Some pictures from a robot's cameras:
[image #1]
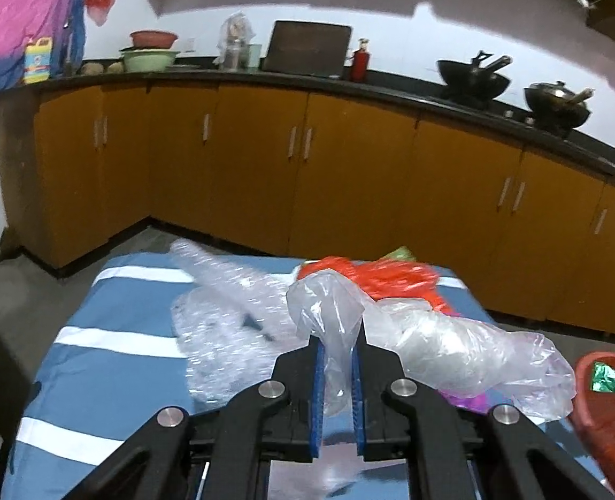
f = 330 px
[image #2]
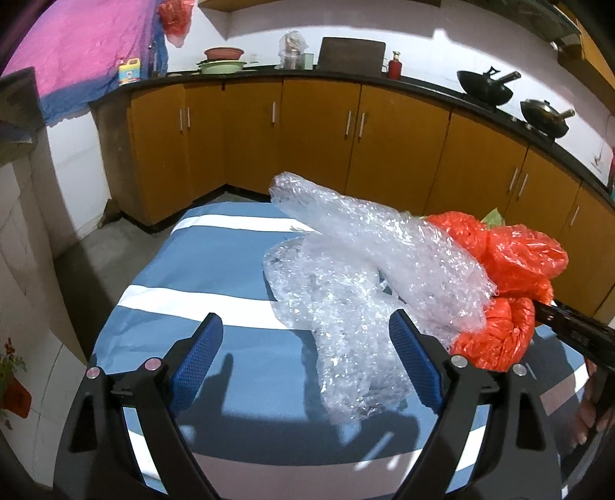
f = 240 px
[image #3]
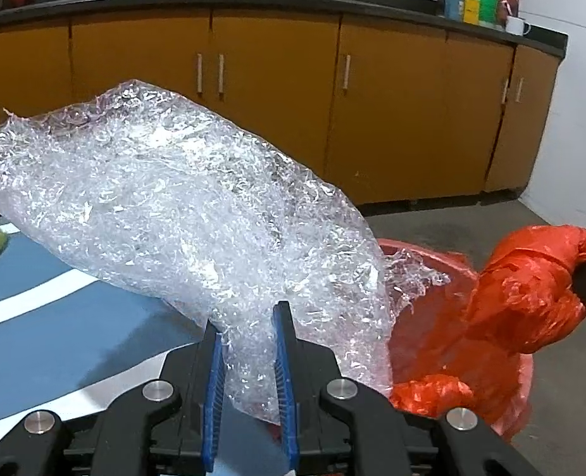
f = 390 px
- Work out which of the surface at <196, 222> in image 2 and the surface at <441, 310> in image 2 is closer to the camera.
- the surface at <441, 310> in image 2
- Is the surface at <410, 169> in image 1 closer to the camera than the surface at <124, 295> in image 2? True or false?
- false
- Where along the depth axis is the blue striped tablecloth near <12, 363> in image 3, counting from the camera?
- around 237 mm
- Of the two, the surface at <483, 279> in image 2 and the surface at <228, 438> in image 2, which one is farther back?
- the surface at <483, 279> in image 2
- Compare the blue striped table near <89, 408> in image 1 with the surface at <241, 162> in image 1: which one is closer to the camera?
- the blue striped table near <89, 408> in image 1
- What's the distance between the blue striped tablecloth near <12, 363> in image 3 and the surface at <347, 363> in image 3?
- around 265 mm
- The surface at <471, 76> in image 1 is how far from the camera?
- around 977 mm
